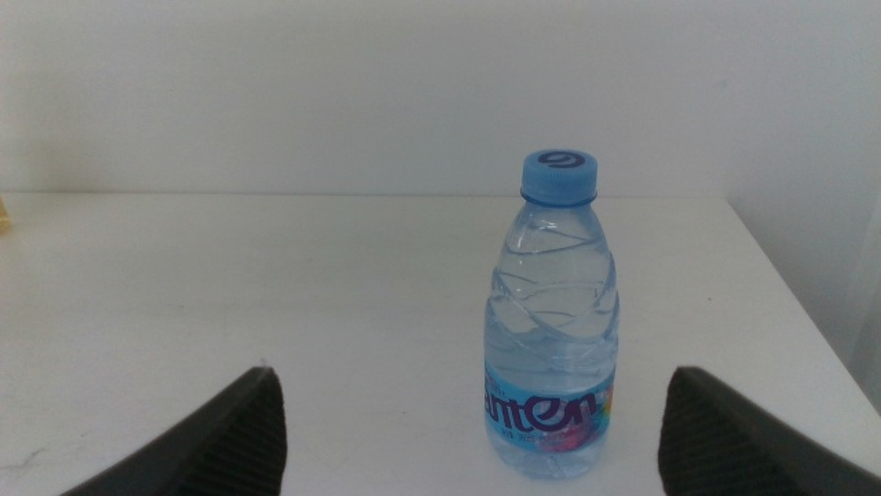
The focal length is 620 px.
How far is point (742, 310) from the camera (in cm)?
44.6
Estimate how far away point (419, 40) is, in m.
0.581
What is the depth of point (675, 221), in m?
0.580
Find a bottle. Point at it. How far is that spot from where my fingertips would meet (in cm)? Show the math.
Where the fingertips would meet: at (475, 413), depth ≈ 11.9 cm
Bottle: at (552, 303), depth ≈ 26.4 cm
Ahead = object depth − fingertip depth = 26.4 − 11.9 = 14.5 cm
Right of the fingertips ≈ 4.1 cm
Down from the fingertips ≈ -0.8 cm
Distance = √(ahead² + right² + down²) = √(14.5² + 4.1² + (-0.8)²) = 15.1 cm
